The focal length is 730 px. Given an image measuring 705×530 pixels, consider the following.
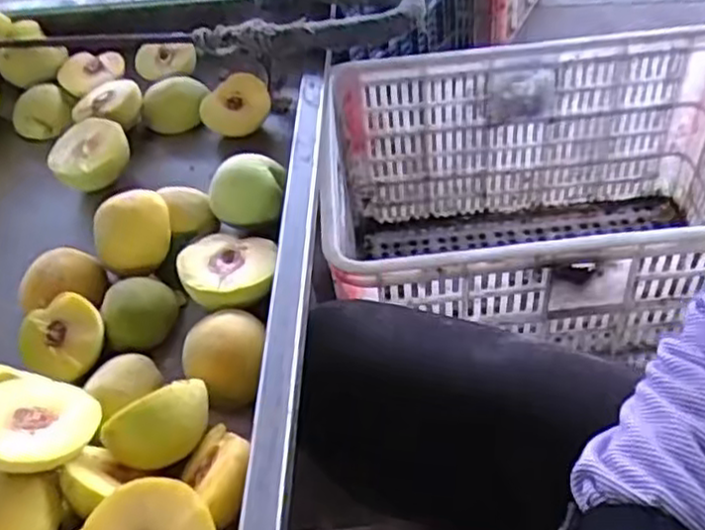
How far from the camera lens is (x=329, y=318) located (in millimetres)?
497

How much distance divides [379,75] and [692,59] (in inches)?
15.02

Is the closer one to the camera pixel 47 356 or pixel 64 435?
pixel 64 435

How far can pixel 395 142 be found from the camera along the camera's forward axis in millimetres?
941

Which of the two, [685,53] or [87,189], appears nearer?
[87,189]

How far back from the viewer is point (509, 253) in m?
0.667

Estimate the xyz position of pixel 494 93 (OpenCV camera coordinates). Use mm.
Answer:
(177, -213, 887)

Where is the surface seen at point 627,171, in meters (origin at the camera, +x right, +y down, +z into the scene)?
(0.384, -0.130, 0.995)

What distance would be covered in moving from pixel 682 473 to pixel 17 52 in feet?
2.147

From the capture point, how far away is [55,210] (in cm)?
62.4

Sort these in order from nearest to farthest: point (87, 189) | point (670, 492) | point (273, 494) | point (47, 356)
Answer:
point (670, 492) → point (273, 494) → point (47, 356) → point (87, 189)

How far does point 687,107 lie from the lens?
907mm

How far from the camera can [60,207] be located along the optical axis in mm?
625

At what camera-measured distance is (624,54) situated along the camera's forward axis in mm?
847

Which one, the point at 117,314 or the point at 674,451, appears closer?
the point at 674,451

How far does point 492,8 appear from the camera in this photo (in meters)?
1.131

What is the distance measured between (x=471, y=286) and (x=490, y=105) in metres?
0.294

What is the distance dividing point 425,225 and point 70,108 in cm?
52.1

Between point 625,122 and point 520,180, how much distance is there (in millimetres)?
157

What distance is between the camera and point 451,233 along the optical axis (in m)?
1.030

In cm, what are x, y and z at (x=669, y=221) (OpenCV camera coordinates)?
(45.4, -6.2, 101.8)

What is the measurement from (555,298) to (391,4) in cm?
33.0

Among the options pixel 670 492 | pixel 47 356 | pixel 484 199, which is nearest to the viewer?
pixel 670 492
